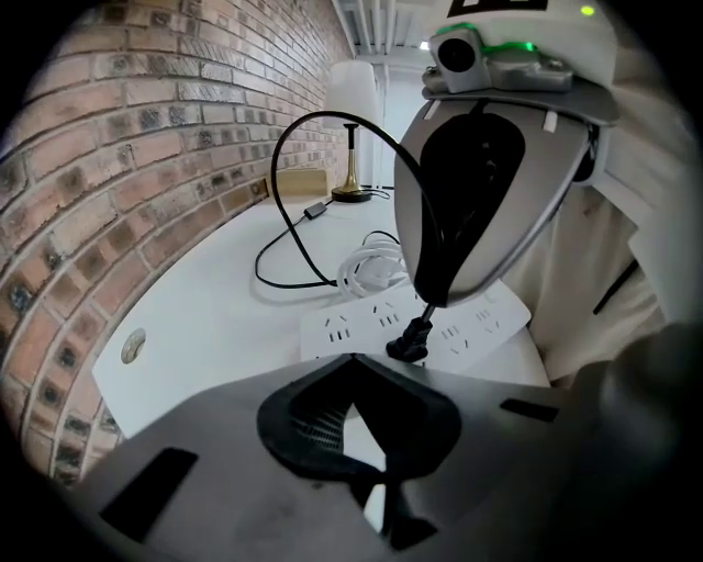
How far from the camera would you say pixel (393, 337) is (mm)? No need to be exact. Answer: roughly 131 mm
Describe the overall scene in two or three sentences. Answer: A white tabletop stands beside a brick wall, with a lamp at the far end and a white power strip closer to the camera. A grey and black robotic gripper reaches in from the right and holds a black cable end above the strip. Part of another gripper fills the bottom of the view.
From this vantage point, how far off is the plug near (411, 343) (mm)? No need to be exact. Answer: roughly 119 mm
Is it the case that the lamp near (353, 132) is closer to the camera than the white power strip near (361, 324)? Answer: no
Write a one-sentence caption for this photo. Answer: A robotic gripper holds a black cable over a white power strip on a table.
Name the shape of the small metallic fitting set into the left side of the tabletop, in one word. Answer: Oval
